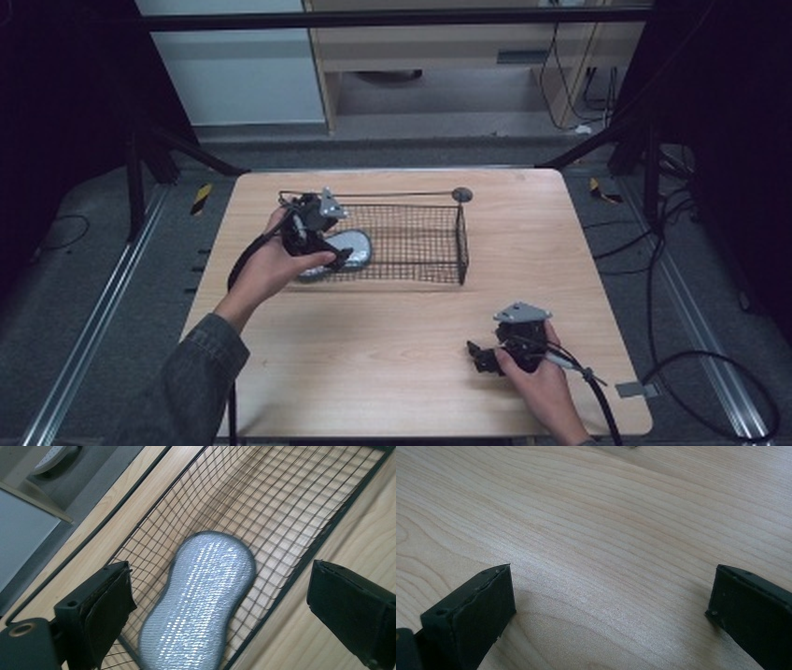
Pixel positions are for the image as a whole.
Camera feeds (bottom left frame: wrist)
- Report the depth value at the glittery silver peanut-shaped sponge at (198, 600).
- Approx. 8.7in.
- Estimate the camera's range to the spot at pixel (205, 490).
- Approx. 11.2in.
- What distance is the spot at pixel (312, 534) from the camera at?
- Approx. 8.6in.
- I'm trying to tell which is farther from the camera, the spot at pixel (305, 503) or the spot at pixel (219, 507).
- The spot at pixel (219, 507).
